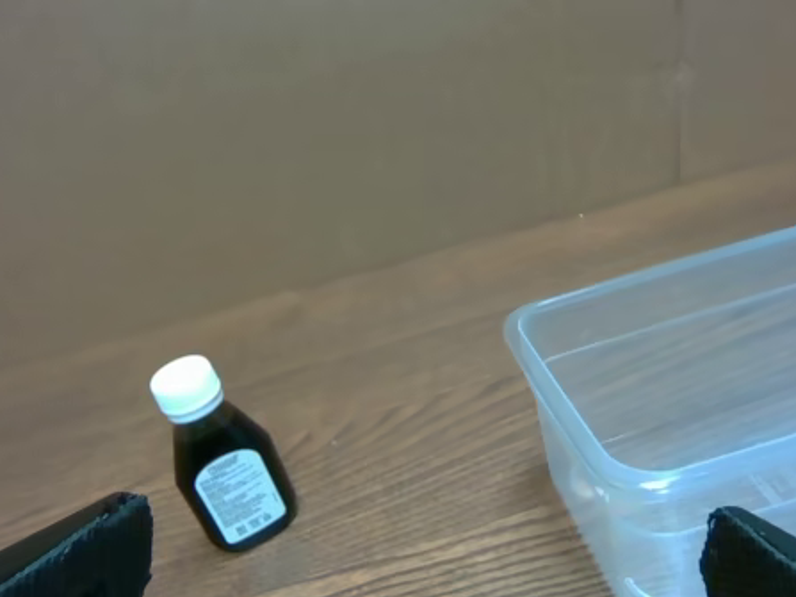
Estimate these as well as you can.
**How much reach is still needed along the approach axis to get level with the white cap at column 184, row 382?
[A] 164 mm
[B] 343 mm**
A

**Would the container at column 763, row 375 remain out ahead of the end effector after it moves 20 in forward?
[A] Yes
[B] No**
B

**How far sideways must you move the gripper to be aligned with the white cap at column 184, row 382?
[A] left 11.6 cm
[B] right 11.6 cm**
A

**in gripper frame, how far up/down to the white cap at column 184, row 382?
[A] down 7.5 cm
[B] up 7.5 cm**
A

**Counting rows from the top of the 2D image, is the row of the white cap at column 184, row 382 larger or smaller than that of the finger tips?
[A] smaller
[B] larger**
A

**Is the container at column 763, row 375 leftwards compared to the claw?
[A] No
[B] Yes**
A

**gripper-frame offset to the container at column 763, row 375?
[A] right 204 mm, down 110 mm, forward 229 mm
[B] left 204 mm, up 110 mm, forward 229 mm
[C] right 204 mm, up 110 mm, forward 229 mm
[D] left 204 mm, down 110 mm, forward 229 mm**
A

